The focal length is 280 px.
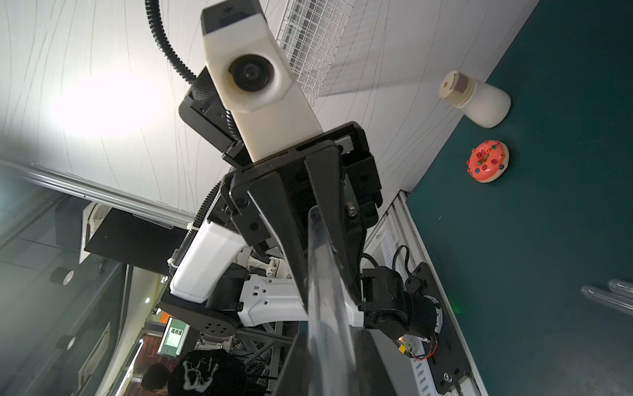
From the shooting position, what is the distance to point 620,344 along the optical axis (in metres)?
0.257

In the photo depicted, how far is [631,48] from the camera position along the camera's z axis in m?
0.319

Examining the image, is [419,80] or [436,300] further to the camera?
[419,80]

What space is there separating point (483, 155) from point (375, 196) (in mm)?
365

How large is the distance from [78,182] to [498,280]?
2.974 ft

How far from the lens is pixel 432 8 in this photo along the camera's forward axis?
49.5 cm

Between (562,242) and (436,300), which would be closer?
(562,242)

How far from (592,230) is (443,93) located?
0.270 metres

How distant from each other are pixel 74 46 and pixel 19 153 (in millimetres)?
304

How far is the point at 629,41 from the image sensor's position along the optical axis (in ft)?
1.064

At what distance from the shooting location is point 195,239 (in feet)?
1.211

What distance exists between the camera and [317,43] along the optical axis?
51.9 centimetres

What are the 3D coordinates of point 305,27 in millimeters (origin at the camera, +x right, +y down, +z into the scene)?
(-19, -288, 504)

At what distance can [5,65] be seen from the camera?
1.896ft

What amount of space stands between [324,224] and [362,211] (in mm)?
49

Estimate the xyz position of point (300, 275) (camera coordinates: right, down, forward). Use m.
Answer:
(-0.008, 0.036, 0.144)

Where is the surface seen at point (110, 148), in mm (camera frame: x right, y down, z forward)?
(-470, -107, 667)

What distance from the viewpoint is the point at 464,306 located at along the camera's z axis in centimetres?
43.4

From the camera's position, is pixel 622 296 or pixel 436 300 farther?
pixel 436 300

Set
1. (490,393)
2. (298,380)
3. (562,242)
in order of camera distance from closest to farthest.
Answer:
1. (298,380)
2. (562,242)
3. (490,393)

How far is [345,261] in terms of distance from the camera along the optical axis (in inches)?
5.29

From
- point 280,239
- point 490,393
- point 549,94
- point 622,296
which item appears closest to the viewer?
point 280,239

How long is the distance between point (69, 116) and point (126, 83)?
0.159 m
